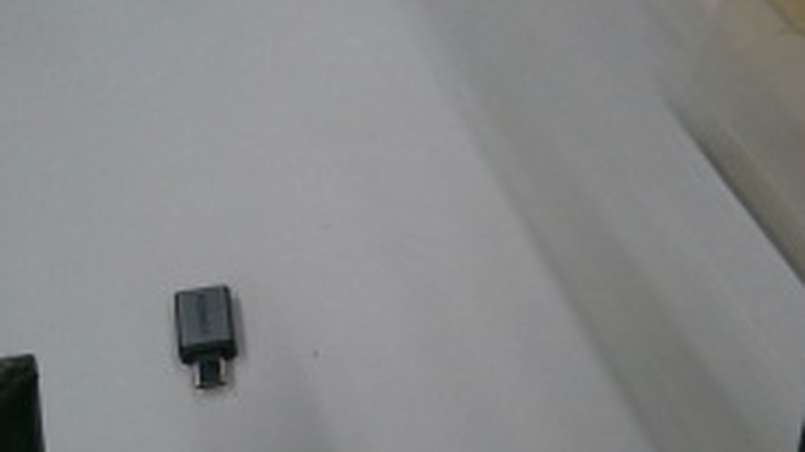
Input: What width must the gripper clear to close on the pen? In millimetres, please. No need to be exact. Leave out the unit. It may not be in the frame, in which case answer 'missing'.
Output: missing
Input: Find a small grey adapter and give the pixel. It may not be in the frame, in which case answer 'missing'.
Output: (201, 327)
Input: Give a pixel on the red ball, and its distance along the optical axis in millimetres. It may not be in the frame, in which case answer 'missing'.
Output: missing
